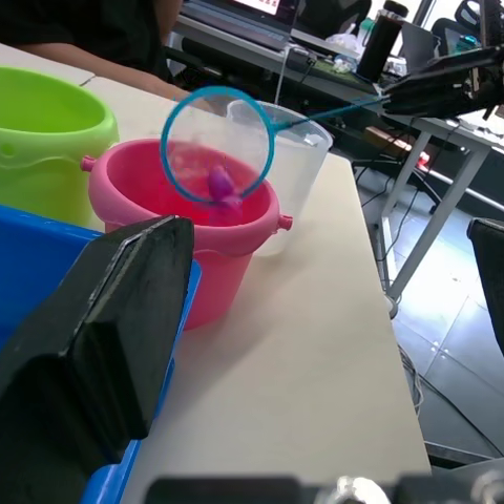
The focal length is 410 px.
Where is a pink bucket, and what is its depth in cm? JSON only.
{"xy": [131, 186], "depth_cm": 25.7}
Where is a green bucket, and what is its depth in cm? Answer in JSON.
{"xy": [38, 123], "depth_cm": 29.9}
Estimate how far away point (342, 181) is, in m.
0.585
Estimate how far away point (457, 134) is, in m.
1.033
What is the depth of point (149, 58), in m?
0.954
